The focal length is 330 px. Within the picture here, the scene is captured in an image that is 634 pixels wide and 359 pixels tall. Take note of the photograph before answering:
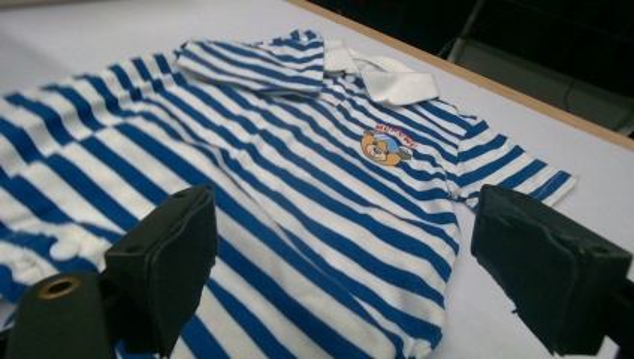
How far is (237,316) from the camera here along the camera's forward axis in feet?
0.426

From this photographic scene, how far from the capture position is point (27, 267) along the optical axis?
0.118 meters

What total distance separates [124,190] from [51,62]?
161 millimetres

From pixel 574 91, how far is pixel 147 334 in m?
1.822

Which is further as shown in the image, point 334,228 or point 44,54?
point 44,54

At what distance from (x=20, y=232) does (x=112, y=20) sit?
262mm

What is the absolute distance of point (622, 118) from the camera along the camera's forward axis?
1.362 m

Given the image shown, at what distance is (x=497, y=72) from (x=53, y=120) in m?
1.753

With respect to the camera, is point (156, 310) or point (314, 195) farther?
point (314, 195)

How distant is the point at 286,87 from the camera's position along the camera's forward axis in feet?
0.889

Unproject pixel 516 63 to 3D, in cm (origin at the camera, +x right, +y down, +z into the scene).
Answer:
(91.6, -53.0, 147.6)

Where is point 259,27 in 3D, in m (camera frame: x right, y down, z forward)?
(-0.065, -0.174, 0.371)

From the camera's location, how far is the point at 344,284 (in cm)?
15.1

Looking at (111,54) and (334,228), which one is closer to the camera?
(334,228)

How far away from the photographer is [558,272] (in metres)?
0.066

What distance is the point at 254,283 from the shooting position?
0.463ft

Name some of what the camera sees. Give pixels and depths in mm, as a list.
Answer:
- small bear badge (385, 144): 244 mm

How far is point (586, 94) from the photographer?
1390 millimetres
